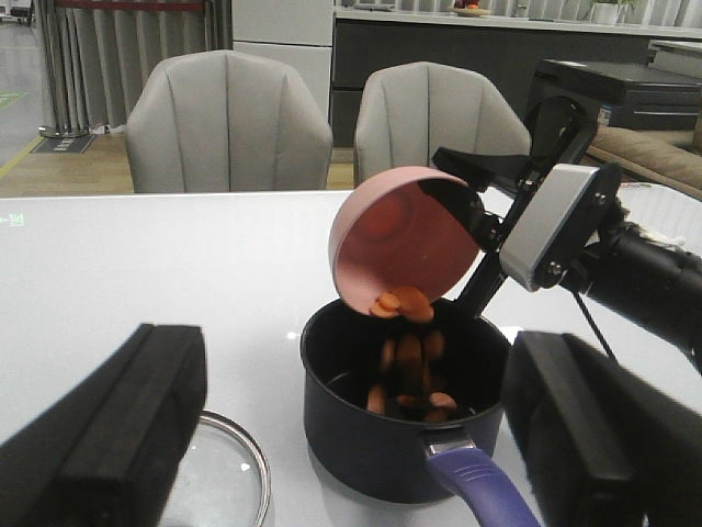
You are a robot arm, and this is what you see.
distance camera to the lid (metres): 0.406
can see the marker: nope
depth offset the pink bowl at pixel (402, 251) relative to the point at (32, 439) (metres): 0.397
